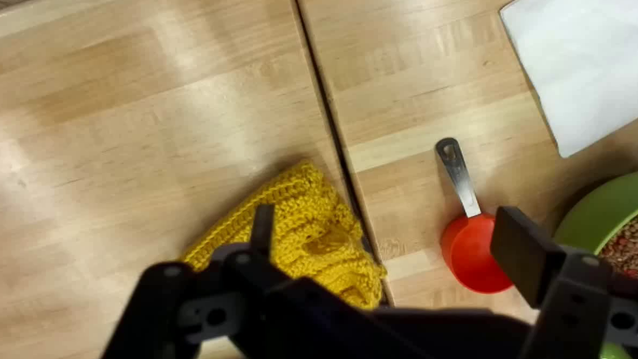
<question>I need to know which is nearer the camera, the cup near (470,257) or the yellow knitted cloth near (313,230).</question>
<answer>The yellow knitted cloth is closer to the camera.</answer>
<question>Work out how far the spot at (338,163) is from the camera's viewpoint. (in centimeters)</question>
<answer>The camera is 37.5 centimeters from the spot at (338,163).</answer>
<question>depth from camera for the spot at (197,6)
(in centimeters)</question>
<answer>Depth: 32.0 centimeters.</answer>
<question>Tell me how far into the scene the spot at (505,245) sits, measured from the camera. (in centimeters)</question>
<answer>The depth is 15.3 centimeters.</answer>
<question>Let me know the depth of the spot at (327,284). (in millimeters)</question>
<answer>It's 381 millimeters away.</answer>
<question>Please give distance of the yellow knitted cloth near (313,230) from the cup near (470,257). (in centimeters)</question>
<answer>About 16.8 centimeters apart.</answer>
